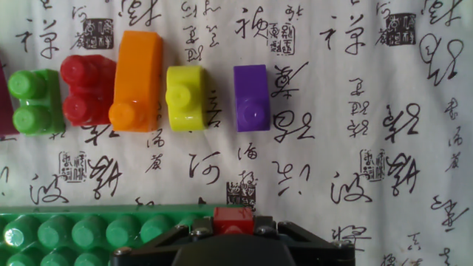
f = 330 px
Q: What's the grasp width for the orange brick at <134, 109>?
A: about 39 mm
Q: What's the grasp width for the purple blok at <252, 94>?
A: about 29 mm
